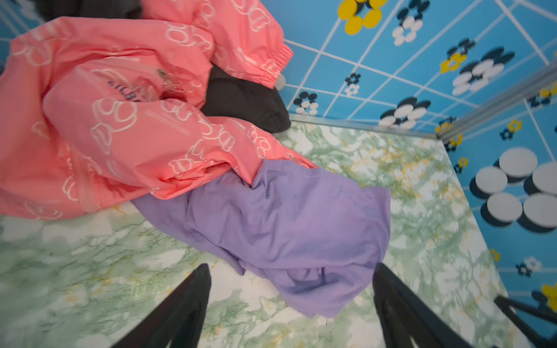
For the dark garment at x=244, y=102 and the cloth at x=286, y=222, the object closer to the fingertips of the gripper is the cloth.
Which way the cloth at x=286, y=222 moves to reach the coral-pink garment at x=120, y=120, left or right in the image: left.
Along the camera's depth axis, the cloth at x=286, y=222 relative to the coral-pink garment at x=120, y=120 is farther.
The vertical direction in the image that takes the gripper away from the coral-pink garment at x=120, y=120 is down.
